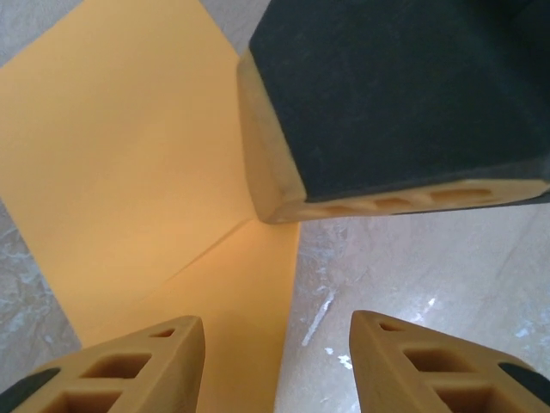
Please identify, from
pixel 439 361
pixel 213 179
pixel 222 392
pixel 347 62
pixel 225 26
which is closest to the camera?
pixel 347 62

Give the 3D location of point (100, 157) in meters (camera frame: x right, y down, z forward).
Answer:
(-0.075, -0.021, 0.146)

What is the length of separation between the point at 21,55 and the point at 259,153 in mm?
154

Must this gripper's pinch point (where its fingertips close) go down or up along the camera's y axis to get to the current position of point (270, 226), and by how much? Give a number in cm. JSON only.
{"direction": "up", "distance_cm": 2.4}

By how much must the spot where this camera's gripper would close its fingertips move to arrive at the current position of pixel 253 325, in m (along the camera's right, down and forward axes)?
(-0.008, 0.016, 0.044)

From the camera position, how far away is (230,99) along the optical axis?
0.539ft

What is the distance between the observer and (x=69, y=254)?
0.13 meters

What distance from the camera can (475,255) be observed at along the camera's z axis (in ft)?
0.53

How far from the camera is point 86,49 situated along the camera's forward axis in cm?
15.9

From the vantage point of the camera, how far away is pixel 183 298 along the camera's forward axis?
13.6cm

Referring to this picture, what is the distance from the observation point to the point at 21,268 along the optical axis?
13.0cm

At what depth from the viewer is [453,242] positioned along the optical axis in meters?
0.16

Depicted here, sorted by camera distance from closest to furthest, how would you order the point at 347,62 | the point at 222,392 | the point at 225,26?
the point at 347,62, the point at 222,392, the point at 225,26

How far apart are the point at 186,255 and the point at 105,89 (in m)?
0.09

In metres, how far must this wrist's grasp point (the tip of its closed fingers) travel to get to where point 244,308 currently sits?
0.05

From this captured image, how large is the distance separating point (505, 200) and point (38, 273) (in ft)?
0.50

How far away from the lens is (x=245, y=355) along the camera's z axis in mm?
134

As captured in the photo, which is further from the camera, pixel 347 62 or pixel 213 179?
pixel 213 179

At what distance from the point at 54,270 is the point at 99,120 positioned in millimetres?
67

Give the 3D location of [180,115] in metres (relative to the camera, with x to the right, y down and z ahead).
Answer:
(-0.043, -0.042, 0.157)

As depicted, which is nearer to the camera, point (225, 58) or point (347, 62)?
point (347, 62)

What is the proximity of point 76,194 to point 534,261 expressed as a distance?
218 mm

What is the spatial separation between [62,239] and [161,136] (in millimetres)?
60

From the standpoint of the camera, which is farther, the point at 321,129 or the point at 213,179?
the point at 213,179

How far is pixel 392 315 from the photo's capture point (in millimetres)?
148

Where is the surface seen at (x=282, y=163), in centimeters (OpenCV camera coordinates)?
(0.2, -0.7, 5.9)

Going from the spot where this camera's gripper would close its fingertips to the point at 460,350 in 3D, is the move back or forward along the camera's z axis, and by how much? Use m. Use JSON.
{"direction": "back", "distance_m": 0.026}
